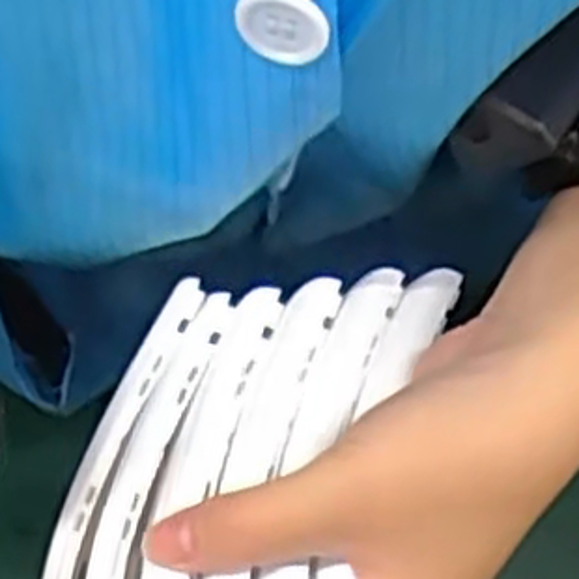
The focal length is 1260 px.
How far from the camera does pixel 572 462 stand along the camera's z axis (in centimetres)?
32.2

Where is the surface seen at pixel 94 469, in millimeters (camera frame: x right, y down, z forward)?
(-56, 52, 359)

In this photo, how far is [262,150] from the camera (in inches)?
11.76

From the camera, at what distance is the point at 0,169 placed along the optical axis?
35.8cm

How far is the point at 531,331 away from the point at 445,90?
65mm

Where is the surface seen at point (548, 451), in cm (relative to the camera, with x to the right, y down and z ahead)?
(6.6, 4.1, 31.9)

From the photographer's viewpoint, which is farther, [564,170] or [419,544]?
[564,170]

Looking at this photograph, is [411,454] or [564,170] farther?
[564,170]

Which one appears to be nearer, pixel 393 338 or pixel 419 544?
pixel 419 544

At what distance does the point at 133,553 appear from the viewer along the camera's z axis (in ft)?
1.11

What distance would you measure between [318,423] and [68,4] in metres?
0.13

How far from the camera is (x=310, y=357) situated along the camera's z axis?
0.37m

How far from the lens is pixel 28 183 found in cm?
35.5

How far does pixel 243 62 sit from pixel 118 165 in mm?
65

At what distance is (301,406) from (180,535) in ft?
0.19

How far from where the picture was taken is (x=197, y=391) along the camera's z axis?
1.193ft

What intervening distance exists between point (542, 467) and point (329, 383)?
0.07 m

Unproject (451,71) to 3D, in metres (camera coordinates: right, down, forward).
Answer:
(0.040, -0.053, 0.320)

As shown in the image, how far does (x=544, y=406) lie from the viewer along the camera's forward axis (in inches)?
12.48

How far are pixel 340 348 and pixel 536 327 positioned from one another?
67mm

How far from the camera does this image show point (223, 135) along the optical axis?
0.30 meters
